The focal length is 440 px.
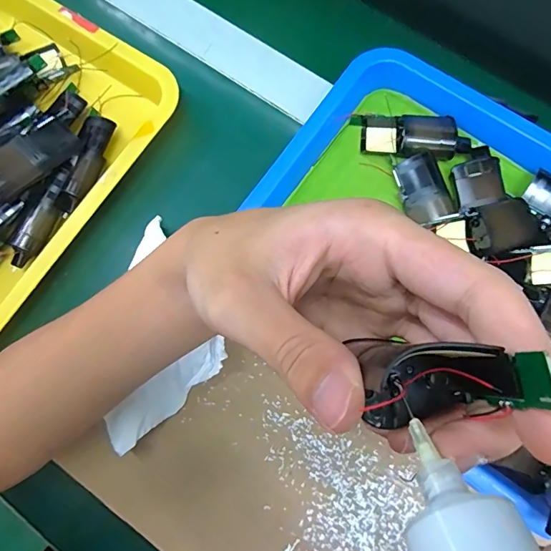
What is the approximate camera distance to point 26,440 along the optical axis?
267 millimetres

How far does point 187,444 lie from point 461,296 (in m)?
0.287

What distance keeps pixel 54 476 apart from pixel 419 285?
328 millimetres

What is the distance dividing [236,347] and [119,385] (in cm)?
11.3

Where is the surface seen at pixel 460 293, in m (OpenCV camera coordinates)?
(0.050, 0.005, 0.120)

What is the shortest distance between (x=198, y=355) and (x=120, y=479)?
111mm

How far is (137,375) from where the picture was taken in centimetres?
25.9

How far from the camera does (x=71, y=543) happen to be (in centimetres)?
33.2

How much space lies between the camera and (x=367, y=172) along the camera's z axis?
38.2cm

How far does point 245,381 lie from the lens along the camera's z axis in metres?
0.353

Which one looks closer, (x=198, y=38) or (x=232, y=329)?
(x=232, y=329)

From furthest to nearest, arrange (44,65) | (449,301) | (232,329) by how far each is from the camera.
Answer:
(44,65), (232,329), (449,301)

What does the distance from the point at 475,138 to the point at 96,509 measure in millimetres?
426

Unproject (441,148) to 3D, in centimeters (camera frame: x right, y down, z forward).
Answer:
(13.5, -10.4, 36.2)

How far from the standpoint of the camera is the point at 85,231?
0.369 metres

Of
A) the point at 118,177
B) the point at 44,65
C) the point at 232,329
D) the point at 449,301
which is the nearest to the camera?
the point at 449,301

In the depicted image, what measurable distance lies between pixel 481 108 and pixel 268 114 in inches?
7.21

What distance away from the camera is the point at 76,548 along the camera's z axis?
33.3 centimetres

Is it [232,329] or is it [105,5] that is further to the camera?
[105,5]

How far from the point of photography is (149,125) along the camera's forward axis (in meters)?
0.378

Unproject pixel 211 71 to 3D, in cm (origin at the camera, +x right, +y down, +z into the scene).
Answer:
(-6.1, -19.4, 42.2)

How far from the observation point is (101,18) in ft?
1.467

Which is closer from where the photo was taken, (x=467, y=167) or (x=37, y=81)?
(x=467, y=167)
